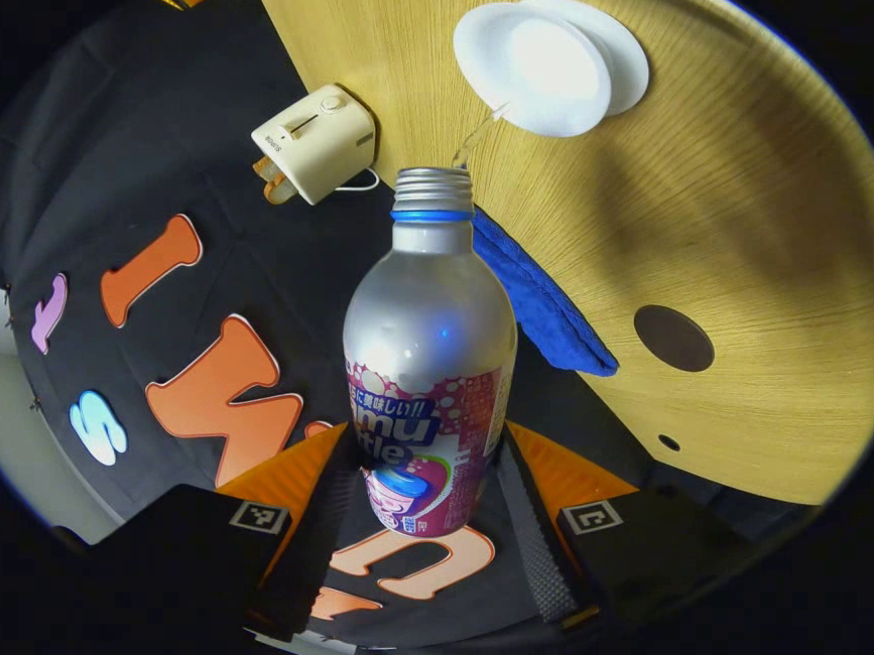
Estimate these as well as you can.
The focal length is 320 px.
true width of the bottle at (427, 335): 5.5 centimetres
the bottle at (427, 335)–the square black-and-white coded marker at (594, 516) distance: 7.7 centimetres
